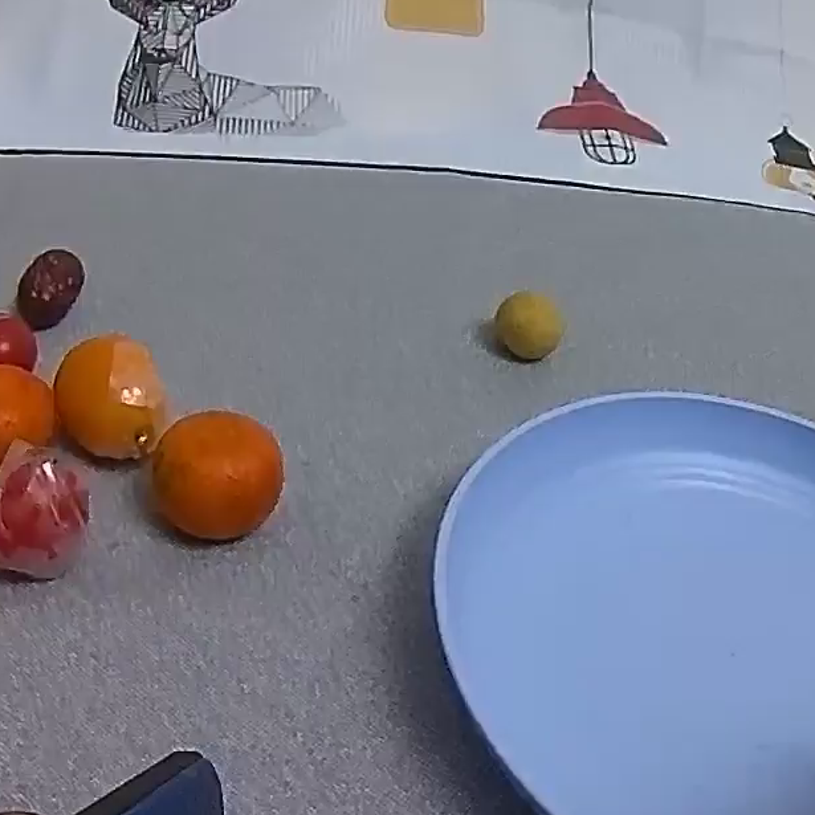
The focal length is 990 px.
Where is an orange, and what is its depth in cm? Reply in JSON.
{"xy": [219, 461], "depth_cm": 26.0}
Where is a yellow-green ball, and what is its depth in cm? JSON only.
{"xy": [528, 324], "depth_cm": 37.5}
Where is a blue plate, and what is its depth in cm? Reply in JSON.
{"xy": [697, 604], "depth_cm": 29.7}
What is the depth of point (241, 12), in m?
0.494
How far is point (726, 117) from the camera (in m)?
0.594
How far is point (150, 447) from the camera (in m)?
0.281
